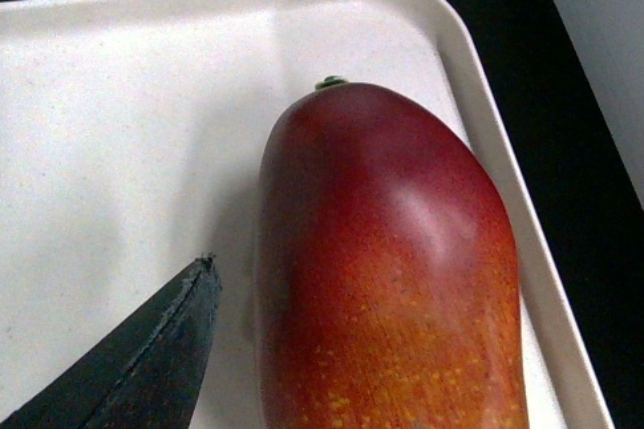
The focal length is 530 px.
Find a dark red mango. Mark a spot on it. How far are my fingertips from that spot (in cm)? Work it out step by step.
Where the fingertips would meet: pixel (430, 261), depth ≈ 10.0 cm
Dark red mango: pixel (392, 276), depth ≈ 10.2 cm
Ahead = object depth − fingertip depth = 10.2 − 10.0 = 0.2 cm
Right of the fingertips ≈ -0.7 cm
Down from the fingertips ≈ 0.4 cm
Distance = √(ahead² + right² + down²) = √(0.2² + (-0.7)² + 0.4²) = 0.8 cm
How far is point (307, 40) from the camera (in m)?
0.185
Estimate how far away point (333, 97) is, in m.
0.129
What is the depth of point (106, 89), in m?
0.166
